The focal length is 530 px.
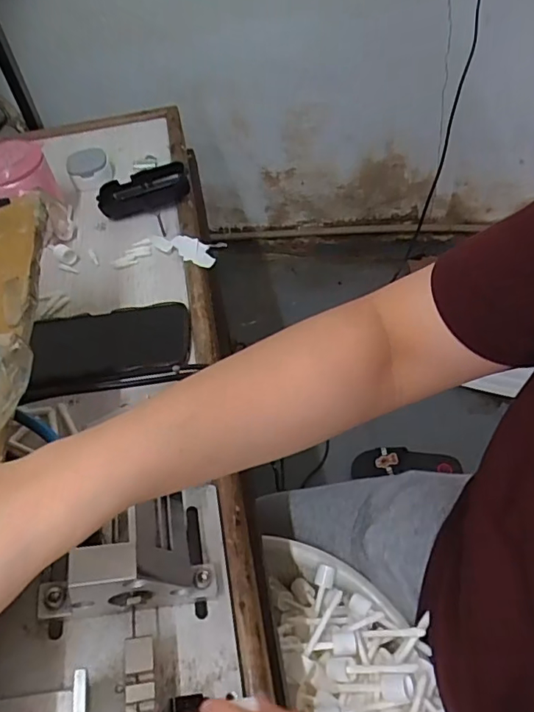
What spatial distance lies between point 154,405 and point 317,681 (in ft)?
1.115

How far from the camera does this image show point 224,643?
34.1 cm

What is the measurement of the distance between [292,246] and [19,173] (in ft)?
3.954

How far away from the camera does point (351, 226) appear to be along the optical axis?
1.609m

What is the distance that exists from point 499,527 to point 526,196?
1397mm

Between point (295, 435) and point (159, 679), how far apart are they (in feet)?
0.574

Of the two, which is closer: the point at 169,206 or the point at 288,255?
the point at 169,206

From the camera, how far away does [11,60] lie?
1246 millimetres

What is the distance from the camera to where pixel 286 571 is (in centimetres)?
57.9

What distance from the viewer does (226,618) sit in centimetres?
35.2

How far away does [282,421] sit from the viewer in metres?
0.285

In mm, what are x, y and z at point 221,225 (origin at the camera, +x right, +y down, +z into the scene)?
(-147, -417, 1684)

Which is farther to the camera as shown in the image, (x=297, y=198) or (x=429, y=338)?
(x=297, y=198)

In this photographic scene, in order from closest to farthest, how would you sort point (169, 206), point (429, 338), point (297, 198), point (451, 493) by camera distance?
point (429, 338)
point (451, 493)
point (169, 206)
point (297, 198)

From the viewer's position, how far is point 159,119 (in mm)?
803

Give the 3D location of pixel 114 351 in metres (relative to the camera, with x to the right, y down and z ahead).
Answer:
(-0.165, -0.005, 0.570)

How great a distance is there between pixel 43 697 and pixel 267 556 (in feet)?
1.000

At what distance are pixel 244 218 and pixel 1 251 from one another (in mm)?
1314

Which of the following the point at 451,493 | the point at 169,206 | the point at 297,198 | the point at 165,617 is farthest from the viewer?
the point at 297,198

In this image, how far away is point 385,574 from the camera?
0.507m

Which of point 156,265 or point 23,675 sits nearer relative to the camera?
point 23,675

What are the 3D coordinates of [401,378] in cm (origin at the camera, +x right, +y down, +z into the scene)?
(7.8, 1.3, 30.7)

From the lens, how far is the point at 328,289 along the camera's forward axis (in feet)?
5.255
